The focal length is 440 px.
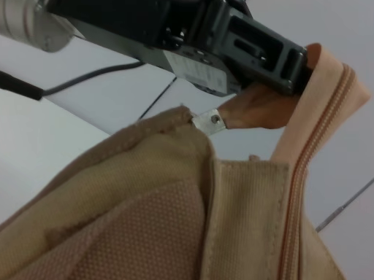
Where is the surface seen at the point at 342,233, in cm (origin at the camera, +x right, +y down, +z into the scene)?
(17.6, 10.5, 50.7)

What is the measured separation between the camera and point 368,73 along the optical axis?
1.875 feet

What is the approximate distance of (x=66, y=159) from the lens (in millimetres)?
660

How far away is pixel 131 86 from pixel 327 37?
344mm

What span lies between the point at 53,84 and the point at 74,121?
0.074 metres

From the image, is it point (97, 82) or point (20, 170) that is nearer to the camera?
point (20, 170)

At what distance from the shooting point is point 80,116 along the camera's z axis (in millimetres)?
794

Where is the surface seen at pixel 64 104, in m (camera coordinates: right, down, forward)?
(-0.215, -0.063, 0.769)

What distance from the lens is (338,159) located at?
548 millimetres

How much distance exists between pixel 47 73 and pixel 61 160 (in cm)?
17.1

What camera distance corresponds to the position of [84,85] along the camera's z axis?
0.764 metres

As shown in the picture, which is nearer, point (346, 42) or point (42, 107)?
point (346, 42)

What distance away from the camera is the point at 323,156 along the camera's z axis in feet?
1.842

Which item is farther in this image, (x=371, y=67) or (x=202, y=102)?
(x=202, y=102)

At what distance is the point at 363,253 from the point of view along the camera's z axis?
486 millimetres

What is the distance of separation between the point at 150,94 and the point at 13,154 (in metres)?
0.312

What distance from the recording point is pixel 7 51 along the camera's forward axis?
2.260 ft
